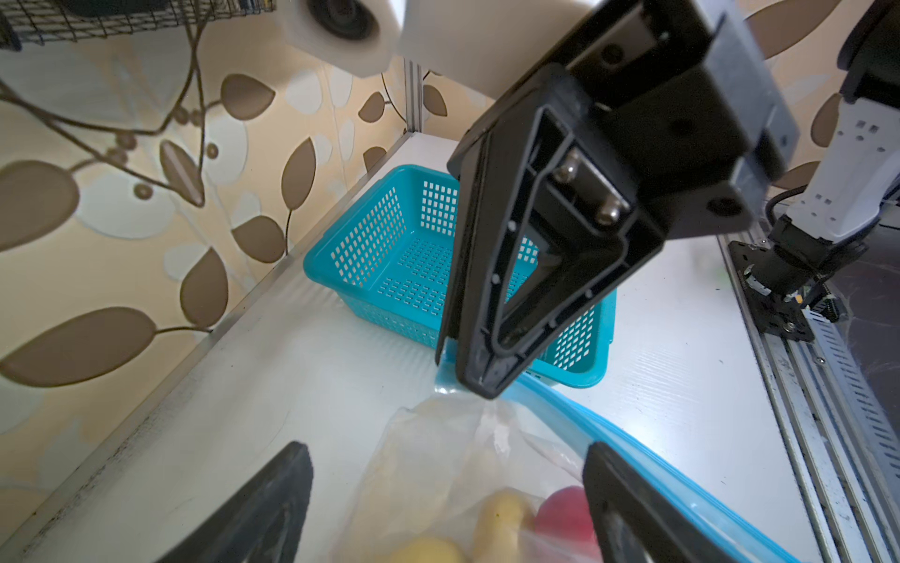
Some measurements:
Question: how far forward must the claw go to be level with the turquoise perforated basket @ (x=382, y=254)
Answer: 0.406 meters.

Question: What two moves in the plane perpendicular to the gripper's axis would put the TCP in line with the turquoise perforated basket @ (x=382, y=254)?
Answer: Left: 0.100 meters, down: 0.103 meters.

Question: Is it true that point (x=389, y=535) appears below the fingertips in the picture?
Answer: Yes.

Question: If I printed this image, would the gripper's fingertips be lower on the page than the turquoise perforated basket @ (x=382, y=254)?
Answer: Yes.

